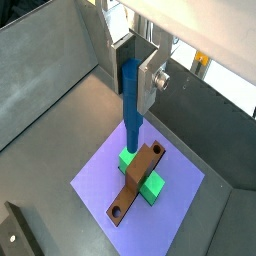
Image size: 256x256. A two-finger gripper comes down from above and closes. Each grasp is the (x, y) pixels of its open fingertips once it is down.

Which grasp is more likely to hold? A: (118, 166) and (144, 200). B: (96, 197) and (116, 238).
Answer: A

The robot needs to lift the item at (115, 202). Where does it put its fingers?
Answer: [[120, 172], [140, 195]]

